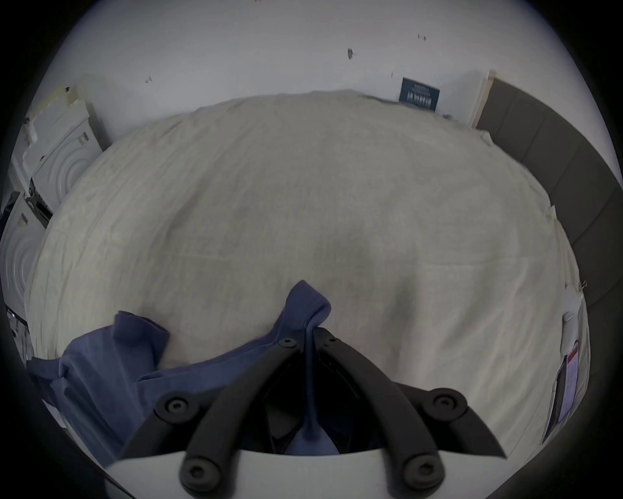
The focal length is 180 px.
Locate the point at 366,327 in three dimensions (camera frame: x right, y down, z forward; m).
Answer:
(0.040, 0.057, 0.124)

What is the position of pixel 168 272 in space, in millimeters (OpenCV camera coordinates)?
(-136, 21, 140)

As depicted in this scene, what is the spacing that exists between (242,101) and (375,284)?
2.096 feet

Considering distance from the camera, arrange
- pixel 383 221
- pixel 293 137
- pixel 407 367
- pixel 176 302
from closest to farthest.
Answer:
pixel 407 367, pixel 176 302, pixel 383 221, pixel 293 137

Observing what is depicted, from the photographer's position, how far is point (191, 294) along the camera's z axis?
0.132 m

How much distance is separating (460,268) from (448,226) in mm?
50

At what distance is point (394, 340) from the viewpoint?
11.8cm

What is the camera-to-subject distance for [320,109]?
34.9cm

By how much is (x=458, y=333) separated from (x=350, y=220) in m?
0.144

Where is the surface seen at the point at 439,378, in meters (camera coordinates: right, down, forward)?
(0.101, 0.102, 0.099)

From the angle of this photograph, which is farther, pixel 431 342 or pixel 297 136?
pixel 297 136

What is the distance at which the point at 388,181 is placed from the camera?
0.201m

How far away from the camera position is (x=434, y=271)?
0.471 feet

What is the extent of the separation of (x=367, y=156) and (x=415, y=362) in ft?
0.807

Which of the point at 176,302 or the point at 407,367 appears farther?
the point at 176,302

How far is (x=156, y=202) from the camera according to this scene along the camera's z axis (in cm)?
18.5

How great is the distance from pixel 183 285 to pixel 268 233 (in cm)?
9.1

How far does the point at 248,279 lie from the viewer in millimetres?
140

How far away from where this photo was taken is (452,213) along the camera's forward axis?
0.587 feet

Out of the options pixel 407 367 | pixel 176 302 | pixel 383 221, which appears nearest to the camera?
pixel 407 367

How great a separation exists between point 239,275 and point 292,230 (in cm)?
6.0

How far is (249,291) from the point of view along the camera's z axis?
13.6cm
